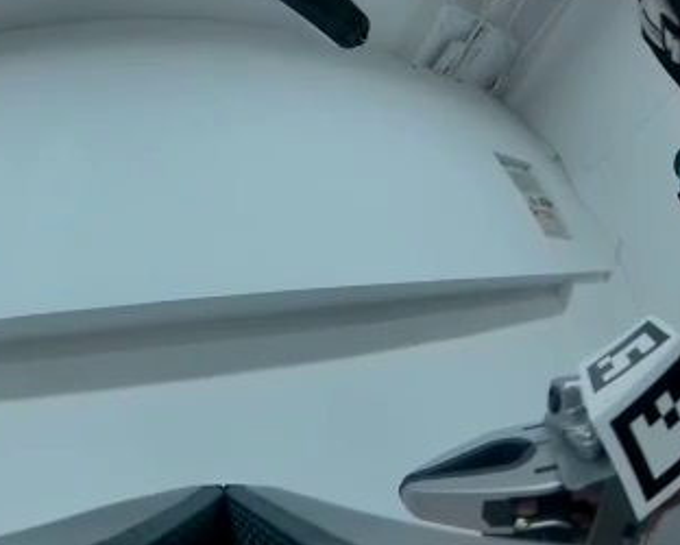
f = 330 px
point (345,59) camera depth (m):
1.72
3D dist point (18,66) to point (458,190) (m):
1.90
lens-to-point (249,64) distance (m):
1.33
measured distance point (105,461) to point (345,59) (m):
2.06
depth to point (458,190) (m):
1.46
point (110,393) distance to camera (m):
0.61
